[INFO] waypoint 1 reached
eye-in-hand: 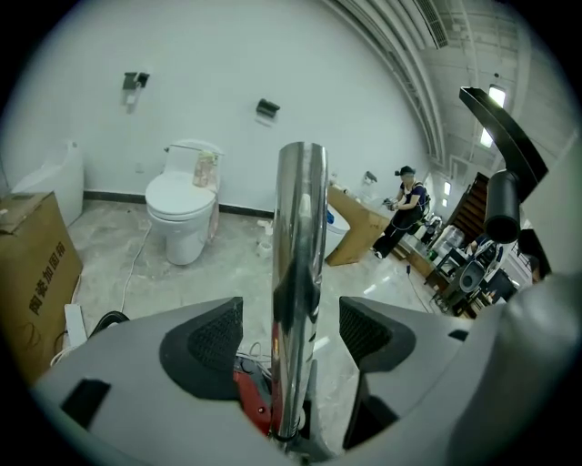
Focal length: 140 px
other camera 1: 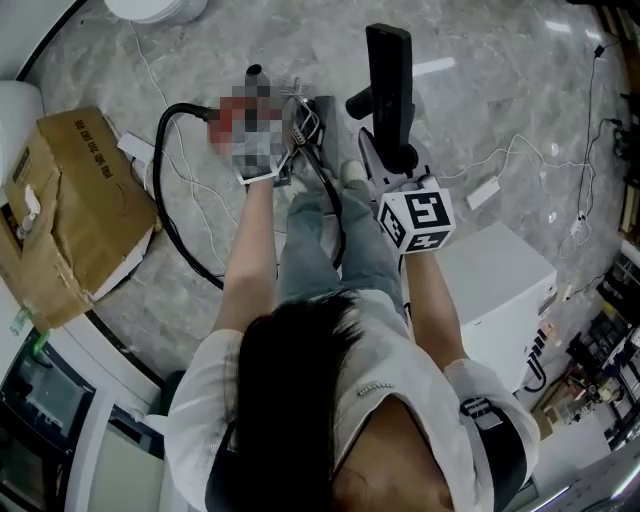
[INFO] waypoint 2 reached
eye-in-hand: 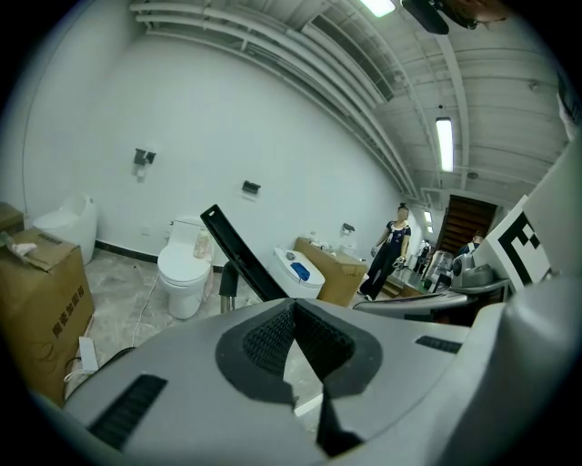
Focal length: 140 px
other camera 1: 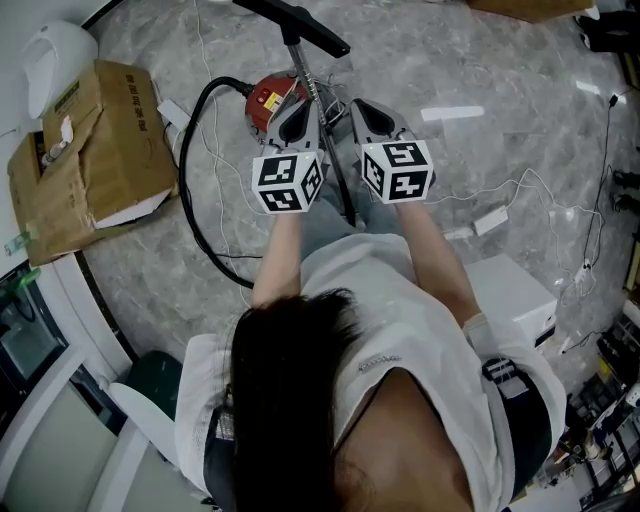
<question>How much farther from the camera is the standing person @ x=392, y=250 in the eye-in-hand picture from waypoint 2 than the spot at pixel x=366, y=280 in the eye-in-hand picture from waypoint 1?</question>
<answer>509 millimeters</answer>
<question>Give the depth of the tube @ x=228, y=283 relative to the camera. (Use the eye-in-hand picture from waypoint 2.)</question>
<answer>257 millimeters</answer>
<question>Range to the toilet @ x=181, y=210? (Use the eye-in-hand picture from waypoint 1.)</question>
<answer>434 millimeters</answer>
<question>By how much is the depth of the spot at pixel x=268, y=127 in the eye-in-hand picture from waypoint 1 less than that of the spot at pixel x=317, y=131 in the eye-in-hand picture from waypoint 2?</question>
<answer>533 millimeters</answer>
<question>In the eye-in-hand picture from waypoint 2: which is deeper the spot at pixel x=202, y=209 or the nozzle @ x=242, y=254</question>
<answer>The spot at pixel x=202, y=209</answer>
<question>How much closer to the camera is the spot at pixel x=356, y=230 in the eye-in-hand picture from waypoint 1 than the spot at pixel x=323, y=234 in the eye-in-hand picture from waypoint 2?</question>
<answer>952 millimeters</answer>
